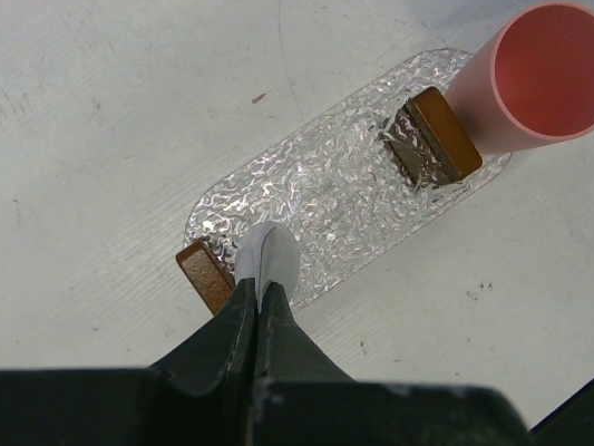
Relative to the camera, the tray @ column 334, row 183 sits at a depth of 0.347 metres.
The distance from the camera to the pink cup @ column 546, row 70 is 0.301 metres.
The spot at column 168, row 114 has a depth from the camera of 0.339 metres.
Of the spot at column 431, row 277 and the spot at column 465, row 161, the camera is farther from the spot at column 431, row 277.
